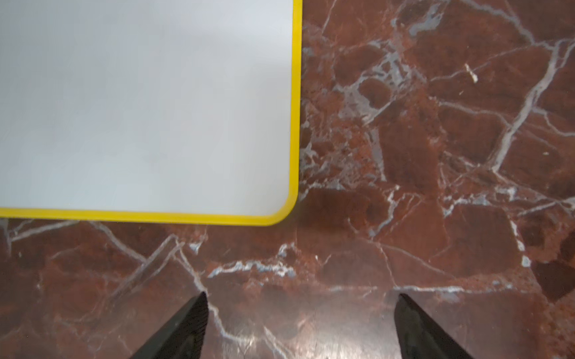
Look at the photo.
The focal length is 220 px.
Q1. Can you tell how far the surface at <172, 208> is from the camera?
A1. 0.143 meters

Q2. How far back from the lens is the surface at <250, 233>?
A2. 0.143 meters

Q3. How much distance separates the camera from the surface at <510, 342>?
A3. 0.131 meters

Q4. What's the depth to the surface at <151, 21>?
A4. 0.144 meters

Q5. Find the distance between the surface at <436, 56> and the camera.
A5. 0.134 meters

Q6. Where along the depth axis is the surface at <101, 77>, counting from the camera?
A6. 0.146 meters

